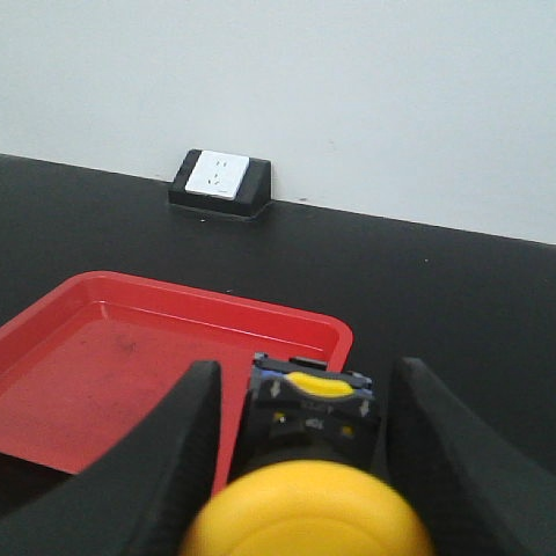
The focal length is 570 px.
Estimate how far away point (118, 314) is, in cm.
64.7
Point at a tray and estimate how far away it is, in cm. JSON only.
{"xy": [52, 388], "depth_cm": 53.4}
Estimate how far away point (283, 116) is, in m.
0.914
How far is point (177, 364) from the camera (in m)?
0.574
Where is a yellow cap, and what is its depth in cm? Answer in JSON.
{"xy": [294, 509], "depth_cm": 8.3}
